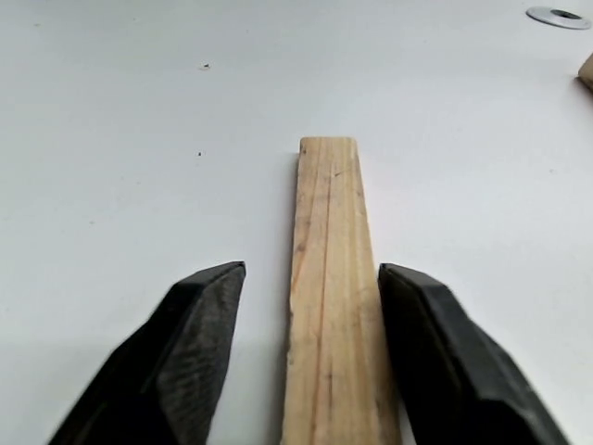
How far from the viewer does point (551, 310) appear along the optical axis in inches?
3.76

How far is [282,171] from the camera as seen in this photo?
0.14 m

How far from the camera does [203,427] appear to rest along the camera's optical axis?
7.1cm

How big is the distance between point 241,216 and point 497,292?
4.04 inches

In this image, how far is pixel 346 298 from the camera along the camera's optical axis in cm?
8.7

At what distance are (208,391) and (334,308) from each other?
41 mm

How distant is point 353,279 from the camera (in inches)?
3.60

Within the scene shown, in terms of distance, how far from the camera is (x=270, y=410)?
0.08 meters

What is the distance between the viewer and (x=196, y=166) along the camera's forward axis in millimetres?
138

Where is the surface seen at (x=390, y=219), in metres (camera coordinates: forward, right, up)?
(0.121, 0.037, 0.011)

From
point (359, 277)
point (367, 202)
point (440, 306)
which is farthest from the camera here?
point (367, 202)

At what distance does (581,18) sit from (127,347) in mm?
432

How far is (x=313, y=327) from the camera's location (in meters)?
0.08

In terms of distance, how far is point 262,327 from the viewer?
93 millimetres

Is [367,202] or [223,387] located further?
[367,202]

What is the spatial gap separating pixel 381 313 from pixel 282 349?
0.107 ft

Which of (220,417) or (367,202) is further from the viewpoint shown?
(367,202)

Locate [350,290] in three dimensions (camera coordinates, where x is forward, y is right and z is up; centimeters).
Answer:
(8.9, 1.4, -1.5)

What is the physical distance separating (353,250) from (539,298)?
0.07 meters

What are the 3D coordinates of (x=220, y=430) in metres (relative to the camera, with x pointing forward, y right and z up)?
(0.077, -0.023, -0.051)

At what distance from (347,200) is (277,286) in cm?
4.4

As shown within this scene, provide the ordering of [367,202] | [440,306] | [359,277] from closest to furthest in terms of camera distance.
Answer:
[440,306]
[359,277]
[367,202]

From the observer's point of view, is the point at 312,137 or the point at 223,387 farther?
the point at 312,137
